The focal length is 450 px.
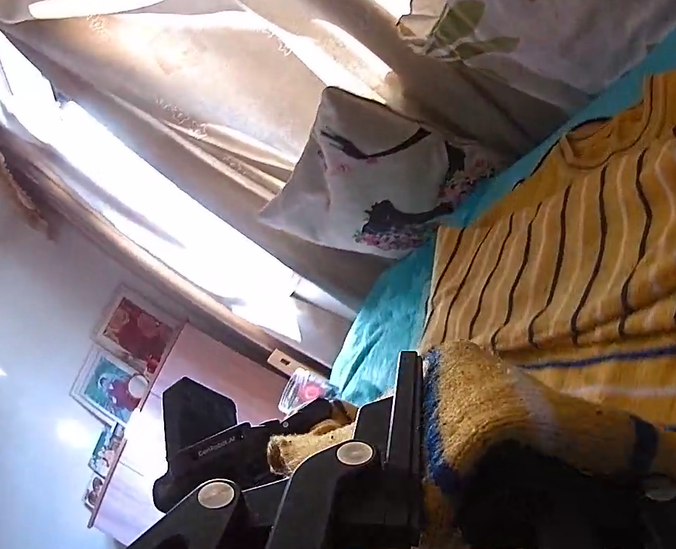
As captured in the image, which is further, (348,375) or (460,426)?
(348,375)

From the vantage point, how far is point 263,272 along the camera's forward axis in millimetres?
1454

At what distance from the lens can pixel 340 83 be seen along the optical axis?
1.932 feet

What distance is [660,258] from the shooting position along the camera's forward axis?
0.190 metres

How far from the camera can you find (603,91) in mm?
378

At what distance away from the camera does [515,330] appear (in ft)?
1.001

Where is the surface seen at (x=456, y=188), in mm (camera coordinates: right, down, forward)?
(164, -121, 602)

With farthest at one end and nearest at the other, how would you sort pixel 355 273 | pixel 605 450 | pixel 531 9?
pixel 355 273 → pixel 531 9 → pixel 605 450

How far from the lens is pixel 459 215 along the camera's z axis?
62.4cm

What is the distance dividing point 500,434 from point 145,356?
261.3 cm

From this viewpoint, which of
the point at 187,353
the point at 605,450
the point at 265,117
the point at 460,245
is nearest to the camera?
the point at 605,450

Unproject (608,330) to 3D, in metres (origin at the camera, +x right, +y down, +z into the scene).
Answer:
(0.150, 0.034, 0.217)

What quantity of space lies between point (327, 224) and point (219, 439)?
17.59 inches

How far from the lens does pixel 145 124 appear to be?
3.033 ft

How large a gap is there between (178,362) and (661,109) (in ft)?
7.214

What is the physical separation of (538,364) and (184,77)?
0.792 meters

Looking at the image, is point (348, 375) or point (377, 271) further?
point (377, 271)

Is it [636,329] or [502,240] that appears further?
[502,240]

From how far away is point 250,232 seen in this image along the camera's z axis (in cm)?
95.9

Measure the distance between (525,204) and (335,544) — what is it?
1.315 ft

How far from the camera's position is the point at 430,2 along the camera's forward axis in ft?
1.305

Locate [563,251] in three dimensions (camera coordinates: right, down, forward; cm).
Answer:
(16.3, -1.5, 29.6)

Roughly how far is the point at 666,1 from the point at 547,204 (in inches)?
8.67
